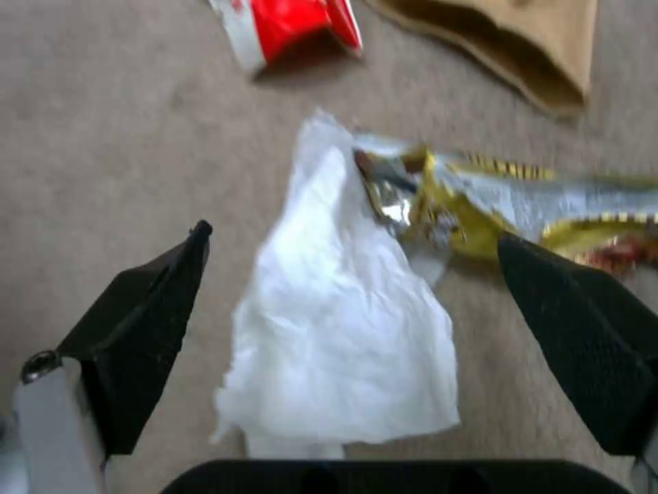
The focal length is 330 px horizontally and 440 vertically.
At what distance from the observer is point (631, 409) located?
0.071 meters

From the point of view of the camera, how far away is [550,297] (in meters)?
0.096

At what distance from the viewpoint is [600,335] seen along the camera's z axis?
0.078 meters

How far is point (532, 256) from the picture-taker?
0.104 meters

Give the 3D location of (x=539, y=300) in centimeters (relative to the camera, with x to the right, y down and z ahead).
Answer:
(6.3, 1.3, 10.0)

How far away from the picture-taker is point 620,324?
76 millimetres

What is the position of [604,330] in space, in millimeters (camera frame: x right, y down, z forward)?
(64, 15, 77)

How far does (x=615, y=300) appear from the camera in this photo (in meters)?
0.082

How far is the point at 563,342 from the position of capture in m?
0.091

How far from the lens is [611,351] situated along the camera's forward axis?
7.5 centimetres

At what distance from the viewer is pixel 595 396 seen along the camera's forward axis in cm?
8.0
